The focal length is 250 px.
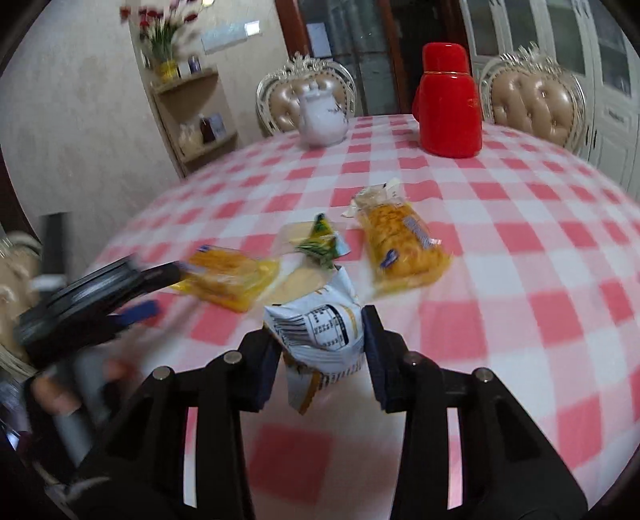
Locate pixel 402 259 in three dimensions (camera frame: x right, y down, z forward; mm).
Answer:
(62, 8, 189)

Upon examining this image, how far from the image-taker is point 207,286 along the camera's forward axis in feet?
0.745

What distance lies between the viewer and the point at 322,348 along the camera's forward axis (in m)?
0.094

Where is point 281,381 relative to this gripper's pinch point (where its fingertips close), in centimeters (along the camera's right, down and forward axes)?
(-3.3, 6.3, 3.5)

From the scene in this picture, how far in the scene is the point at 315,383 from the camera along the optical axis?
9.6 centimetres

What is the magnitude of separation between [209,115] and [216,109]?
0.408 ft

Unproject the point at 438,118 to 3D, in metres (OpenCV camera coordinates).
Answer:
(0.213, -0.244, 0.375)

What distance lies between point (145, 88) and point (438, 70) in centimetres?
100.9

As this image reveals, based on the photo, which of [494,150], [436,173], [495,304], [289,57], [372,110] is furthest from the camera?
[372,110]

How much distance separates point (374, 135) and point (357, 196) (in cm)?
36.7

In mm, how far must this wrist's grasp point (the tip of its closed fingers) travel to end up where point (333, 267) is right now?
107

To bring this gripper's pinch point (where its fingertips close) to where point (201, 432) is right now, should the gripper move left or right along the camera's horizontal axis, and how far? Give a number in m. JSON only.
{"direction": "left", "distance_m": 0.032}

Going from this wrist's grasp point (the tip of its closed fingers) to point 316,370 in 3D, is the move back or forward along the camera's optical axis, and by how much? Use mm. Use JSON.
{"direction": "back", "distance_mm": 33}

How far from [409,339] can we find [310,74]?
1331 millimetres

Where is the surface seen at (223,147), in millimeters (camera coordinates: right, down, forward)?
(-517, -523, 1112)

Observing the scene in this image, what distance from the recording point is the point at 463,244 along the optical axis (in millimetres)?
231

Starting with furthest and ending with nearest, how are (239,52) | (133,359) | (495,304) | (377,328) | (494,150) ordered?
(239,52) > (494,150) > (133,359) > (495,304) > (377,328)

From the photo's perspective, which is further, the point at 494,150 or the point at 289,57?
the point at 289,57

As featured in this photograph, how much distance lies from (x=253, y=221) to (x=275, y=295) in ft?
0.582

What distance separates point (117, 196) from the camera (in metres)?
0.788

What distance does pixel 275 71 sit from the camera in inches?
41.63

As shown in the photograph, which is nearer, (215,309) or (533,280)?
(533,280)

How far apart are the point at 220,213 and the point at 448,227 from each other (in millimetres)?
367

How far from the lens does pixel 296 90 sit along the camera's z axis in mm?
1078

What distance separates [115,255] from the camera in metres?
0.419

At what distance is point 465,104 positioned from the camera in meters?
0.331
